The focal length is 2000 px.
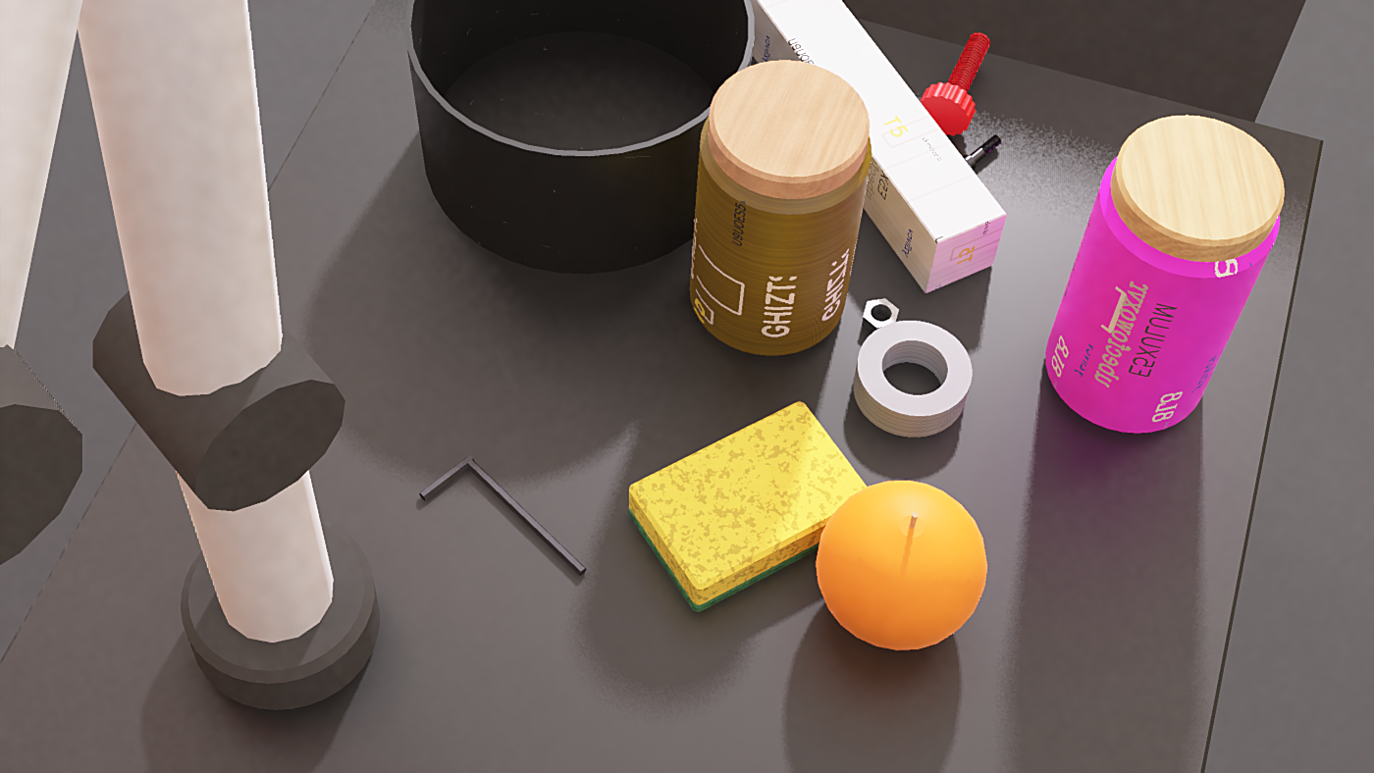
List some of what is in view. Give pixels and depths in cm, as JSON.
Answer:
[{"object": "jar", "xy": [778, 206], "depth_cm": 88.5}, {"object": "sponge", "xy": [743, 505], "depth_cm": 90.9}]

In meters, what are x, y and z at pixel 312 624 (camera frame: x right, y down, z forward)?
(-0.160, 0.102, 0.854)

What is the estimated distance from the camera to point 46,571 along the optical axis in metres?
1.778

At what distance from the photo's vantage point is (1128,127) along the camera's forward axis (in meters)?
1.077

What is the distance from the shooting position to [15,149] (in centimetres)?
46.0

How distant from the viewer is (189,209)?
61.5cm

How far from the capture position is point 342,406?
28.67 inches

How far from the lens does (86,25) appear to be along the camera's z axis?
1.844ft

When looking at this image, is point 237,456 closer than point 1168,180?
Yes

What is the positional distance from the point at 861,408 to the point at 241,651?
315 millimetres

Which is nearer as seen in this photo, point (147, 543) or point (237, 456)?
point (237, 456)

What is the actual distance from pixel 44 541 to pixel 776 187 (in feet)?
3.701

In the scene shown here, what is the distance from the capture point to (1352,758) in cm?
173.1

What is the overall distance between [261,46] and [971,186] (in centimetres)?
130.8

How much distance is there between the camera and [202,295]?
0.650m

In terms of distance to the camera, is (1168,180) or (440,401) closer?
(1168,180)

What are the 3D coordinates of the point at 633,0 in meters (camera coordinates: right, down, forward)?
(-0.029, -0.206, 1.068)

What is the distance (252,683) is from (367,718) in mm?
55
